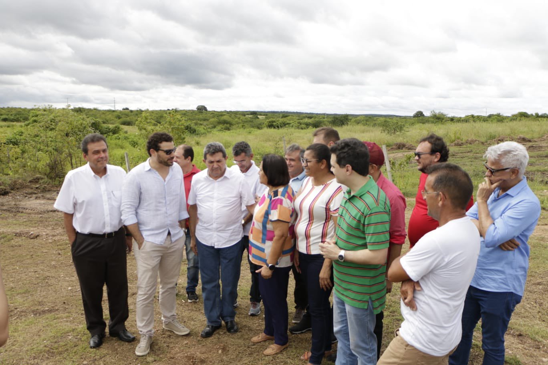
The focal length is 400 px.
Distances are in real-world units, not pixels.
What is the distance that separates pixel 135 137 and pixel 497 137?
20.1 metres

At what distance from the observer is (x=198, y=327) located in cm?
408

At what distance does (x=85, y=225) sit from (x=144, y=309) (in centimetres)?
92

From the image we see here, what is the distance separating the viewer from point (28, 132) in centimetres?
1352

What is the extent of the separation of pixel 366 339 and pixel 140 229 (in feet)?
7.00

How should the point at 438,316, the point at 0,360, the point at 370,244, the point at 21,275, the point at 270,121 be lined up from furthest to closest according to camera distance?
the point at 270,121
the point at 21,275
the point at 0,360
the point at 370,244
the point at 438,316

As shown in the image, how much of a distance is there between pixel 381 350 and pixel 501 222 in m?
1.74

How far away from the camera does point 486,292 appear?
2.64m

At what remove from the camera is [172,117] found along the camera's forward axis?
10109 millimetres

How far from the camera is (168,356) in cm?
354

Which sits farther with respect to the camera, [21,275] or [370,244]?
[21,275]

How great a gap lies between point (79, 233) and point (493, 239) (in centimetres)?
334

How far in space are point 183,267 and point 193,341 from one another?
7.29 feet

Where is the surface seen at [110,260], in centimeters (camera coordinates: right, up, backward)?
(-152, -73, -370)

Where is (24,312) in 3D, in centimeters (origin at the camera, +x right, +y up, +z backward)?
(-275, -143, -438)

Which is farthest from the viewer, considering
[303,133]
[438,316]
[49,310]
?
[303,133]

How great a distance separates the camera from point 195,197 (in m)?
3.90

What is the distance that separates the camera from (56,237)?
7402 millimetres

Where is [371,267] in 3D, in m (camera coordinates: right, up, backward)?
(0.63, -0.55, -2.58)

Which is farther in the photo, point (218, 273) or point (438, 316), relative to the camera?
point (218, 273)

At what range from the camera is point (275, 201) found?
3.21 metres

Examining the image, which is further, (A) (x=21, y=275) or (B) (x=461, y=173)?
(A) (x=21, y=275)

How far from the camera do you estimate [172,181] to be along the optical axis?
371 cm
